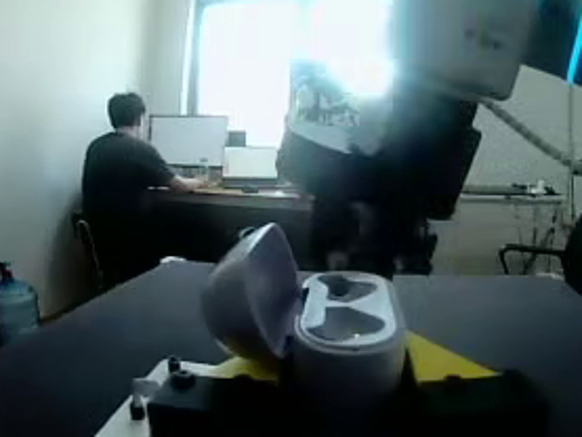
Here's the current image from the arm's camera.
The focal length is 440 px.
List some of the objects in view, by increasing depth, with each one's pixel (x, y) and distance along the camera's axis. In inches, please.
1. wooden desk: [202, 225]; 87.0 in
2. computer monitor: [242, 164]; 99.3 in
3. computer monitor: [185, 141]; 102.4 in

